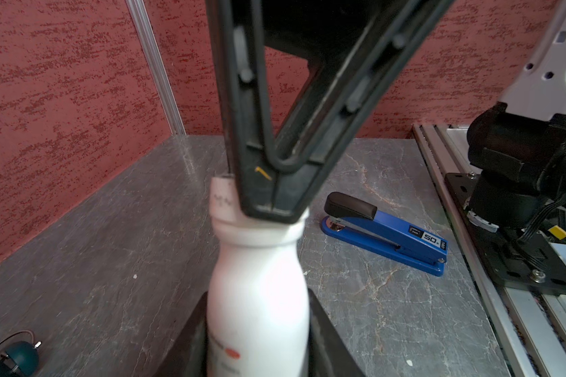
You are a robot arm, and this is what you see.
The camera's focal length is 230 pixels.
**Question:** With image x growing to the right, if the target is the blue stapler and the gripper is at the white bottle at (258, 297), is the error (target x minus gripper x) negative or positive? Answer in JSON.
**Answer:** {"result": "positive"}

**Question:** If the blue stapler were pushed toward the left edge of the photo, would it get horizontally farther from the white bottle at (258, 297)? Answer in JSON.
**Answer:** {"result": "no"}

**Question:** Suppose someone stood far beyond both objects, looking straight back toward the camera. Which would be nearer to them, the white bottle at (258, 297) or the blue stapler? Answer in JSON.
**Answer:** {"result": "the blue stapler"}

